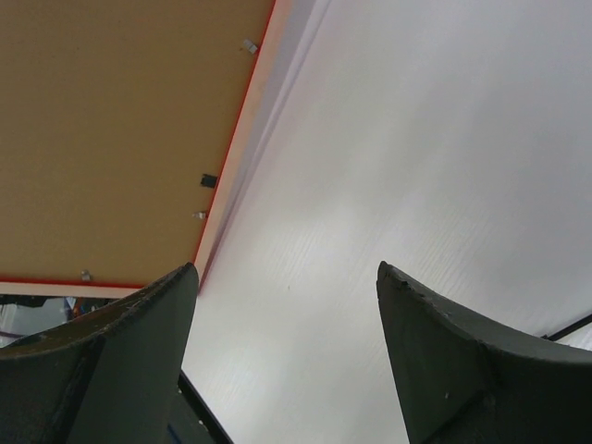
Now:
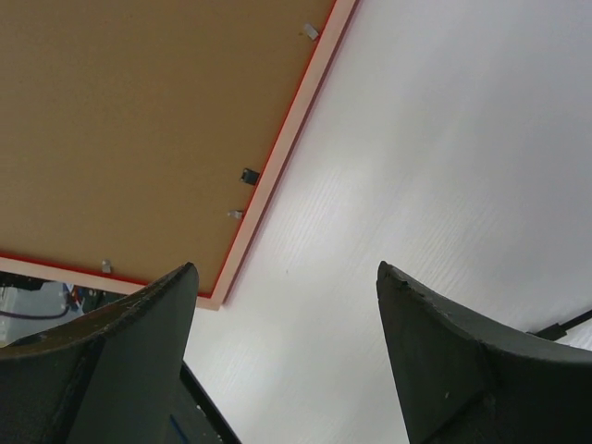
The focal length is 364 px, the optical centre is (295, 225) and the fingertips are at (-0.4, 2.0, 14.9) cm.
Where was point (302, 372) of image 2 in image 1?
[303, 385]
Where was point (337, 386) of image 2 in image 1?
[338, 398]
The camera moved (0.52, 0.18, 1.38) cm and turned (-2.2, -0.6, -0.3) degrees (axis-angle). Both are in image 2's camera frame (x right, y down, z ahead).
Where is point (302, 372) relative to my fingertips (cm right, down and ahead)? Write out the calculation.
Same point in image 1: (303, 385)
Lens distortion: small
Without the rotation = (303, 385) rotated by (2.2, 0.6, 0.3) degrees = (306, 369)
Shift in x = 306 - 302 = 4 px, too small to triangulate
Estimated depth ≈ 36.8 cm
Right of the camera ≈ 0.6 cm
Down from the camera ≈ 15.0 cm
From the fingertips = (right, down, depth) - fingertips = (0.6, 15.0, 36.8) - (-0.4, 2.0, 14.9) = (1.0, 13.0, 21.9) cm
Between the fingers? no
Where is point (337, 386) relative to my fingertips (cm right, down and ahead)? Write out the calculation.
Same point in image 1: (338, 398)
Lens distortion: small
Without the rotation = (338, 398) rotated by (2.2, 0.6, 0.3) degrees = (340, 382)
Shift in y = 382 - 386 = -4 px, too small to triangulate
Estimated depth ≈ 34.4 cm
Right of the camera ≈ 3.9 cm
Down from the camera ≈ 15.4 cm
From the fingertips = (right, down, depth) - fingertips = (3.9, 15.4, 34.4) - (-0.4, 2.0, 14.9) = (4.3, 13.4, 19.5) cm
Between the fingers? no
